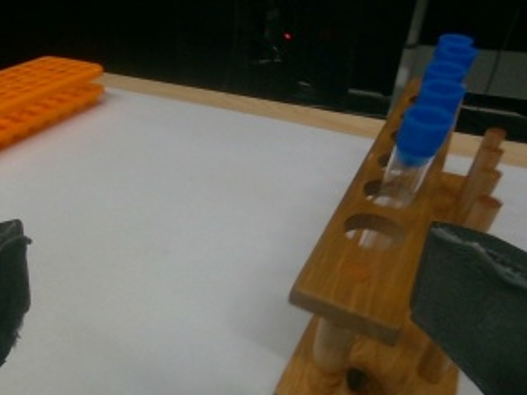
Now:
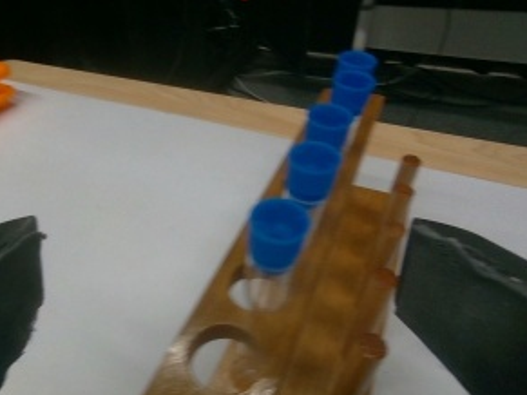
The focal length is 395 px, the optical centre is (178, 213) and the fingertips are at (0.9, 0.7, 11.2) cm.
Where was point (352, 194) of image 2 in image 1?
[440, 178]
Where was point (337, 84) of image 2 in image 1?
[440, 60]
